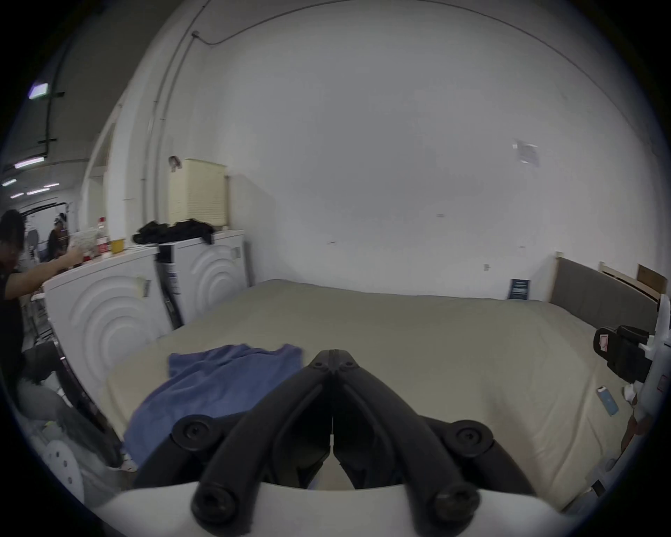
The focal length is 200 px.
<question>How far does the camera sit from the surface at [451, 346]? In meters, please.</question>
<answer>Approximately 0.58 m</answer>
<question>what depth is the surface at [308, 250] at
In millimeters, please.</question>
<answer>Approximately 1251 mm</answer>
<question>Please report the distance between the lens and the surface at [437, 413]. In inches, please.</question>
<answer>Approximately 13 in</answer>
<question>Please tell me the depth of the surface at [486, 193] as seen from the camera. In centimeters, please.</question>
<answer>Approximately 89 cm</answer>
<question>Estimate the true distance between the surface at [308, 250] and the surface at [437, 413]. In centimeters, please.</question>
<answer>Approximately 110 cm</answer>
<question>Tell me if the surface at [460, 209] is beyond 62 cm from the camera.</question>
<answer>Yes</answer>
